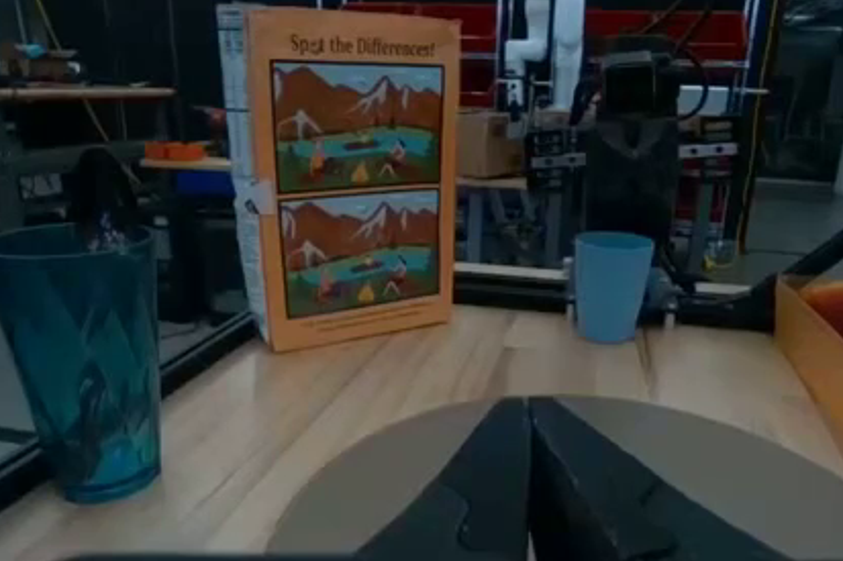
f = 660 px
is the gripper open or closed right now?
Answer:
it looks closed, with the two fingers meeting at the tips.
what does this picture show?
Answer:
it's a gripper's view of a wooden tabletop with a couple of blue cups, a puzzle-printed box and a round mat, in a cluttered workshop.
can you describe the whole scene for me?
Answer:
a dark gripper reaches in over a light wooden table with a round grey-brown mat on it. a clear teal tumbler stands on the left, a cereal-style box with a spot the differences puzzle is behind it, and a light blue cup sits further right near the edge of an orange-brown box. the background is a dim workshop with shelves, red panels and robot equipment.
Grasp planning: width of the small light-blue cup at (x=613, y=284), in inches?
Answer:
around 3.1 inches
